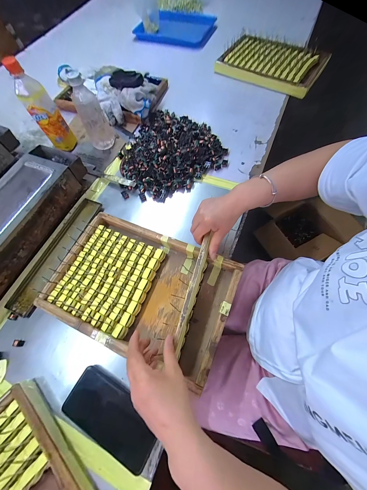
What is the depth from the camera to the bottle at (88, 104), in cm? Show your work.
Opposite edges: (67, 69), (109, 149)
Real span parallel to the image plane ≈ 24.7 cm
Span in pixels = √((109 - 67)² + (149 - 69)²) = 90 px
Focal length ≈ 190 px
Depth = focal length × real span / span in pixels = 190 × 24.7 / 90 = 52.1 cm
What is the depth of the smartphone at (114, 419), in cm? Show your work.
Opposite edges: (75, 384), (152, 452)
Real span parallel to the image plane ≈ 16.9 cm
Span in pixels = √((152 - 75)² + (452 - 384)²) = 103 px
Depth = focal length × real span / span in pixels = 190 × 16.9 / 103 = 31.2 cm
